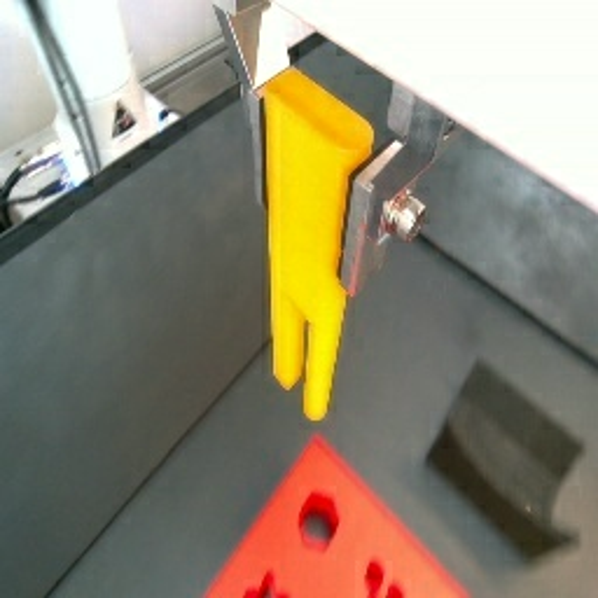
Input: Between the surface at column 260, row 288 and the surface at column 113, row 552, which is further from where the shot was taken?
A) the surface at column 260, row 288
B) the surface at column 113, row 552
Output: A) the surface at column 260, row 288
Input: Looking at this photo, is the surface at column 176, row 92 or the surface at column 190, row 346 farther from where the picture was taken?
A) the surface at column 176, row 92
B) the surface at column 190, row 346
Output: A) the surface at column 176, row 92
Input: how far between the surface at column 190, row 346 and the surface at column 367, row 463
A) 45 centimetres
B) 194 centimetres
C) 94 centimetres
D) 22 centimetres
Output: D) 22 centimetres
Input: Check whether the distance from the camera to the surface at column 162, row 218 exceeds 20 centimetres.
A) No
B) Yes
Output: B) Yes
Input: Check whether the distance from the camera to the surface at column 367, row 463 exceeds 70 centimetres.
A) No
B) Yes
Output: A) No
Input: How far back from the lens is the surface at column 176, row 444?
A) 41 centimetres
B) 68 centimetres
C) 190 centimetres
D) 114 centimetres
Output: A) 41 centimetres
